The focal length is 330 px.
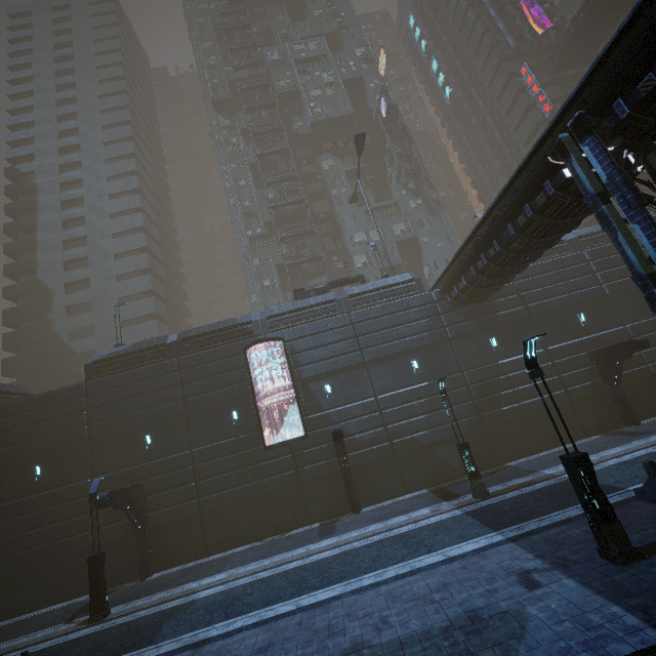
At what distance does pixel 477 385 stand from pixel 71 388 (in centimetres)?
2633

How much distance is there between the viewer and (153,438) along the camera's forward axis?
2056 centimetres

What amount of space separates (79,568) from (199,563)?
23.2 feet

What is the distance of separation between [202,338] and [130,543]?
41.2 feet

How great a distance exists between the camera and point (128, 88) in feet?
162

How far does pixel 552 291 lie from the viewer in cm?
2328

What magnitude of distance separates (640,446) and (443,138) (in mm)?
79975

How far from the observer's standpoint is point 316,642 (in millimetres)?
8250

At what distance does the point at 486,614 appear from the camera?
7473 mm

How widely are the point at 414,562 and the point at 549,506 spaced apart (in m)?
5.60

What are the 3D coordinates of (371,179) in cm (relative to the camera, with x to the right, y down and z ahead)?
(652, -2217, 4909)

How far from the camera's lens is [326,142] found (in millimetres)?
45406

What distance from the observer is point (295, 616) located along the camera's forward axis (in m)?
9.72

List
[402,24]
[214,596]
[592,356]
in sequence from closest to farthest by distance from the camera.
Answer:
[214,596] → [592,356] → [402,24]

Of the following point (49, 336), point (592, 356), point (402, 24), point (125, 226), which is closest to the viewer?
point (592, 356)

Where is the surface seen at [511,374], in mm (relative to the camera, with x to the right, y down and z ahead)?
(12086, 3064, 21547)

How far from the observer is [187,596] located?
13.8m

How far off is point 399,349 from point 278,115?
3785 cm

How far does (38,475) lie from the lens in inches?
781

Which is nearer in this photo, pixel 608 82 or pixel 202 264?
pixel 608 82

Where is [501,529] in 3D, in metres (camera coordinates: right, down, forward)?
(6.07, 7.04, 11.47)

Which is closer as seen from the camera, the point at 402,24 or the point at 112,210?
the point at 112,210

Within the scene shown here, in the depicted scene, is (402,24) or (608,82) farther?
(402,24)
